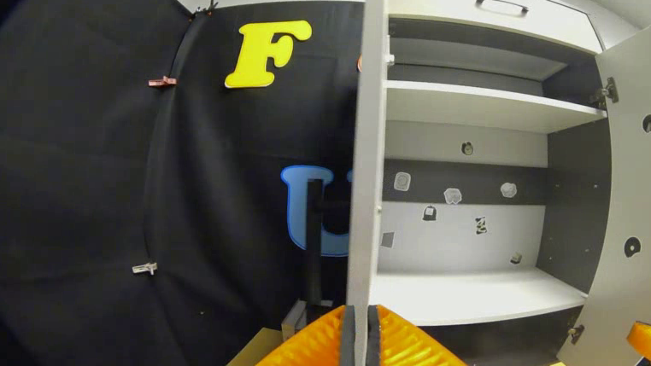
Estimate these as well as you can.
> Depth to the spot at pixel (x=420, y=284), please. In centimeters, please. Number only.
54.8
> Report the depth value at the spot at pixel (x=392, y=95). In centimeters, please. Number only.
43.8
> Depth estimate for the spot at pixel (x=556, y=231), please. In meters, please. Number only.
0.475
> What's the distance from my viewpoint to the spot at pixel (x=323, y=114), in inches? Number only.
29.7
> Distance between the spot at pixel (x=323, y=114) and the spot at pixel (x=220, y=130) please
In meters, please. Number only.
0.315
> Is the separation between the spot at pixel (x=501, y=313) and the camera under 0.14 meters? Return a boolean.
False
